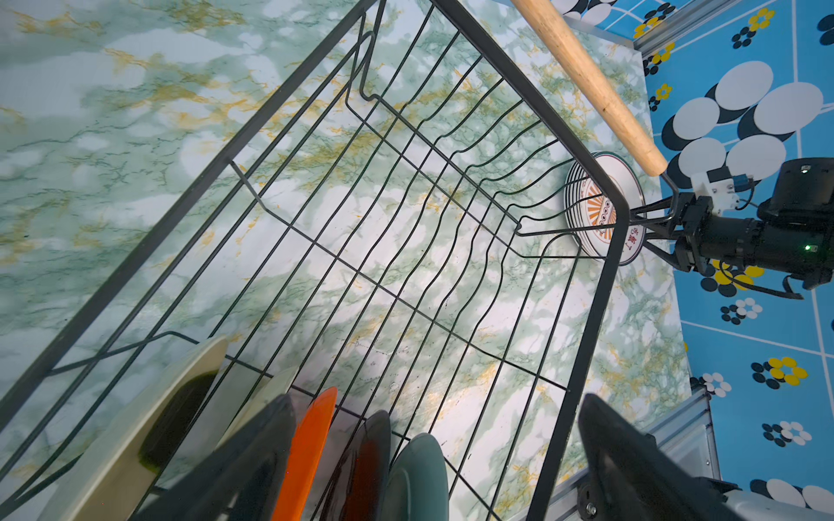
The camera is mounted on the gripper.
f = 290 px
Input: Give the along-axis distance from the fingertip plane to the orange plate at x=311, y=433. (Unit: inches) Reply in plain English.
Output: Ignoring sideways offset, the orange plate at x=311, y=433 is ahead of the fingertips along the gripper's axis by 2.8in.
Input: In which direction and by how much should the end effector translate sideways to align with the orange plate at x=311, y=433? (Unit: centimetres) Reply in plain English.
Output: Lining my fingers up with the orange plate at x=311, y=433 takes a sideways move of 8.8cm left.
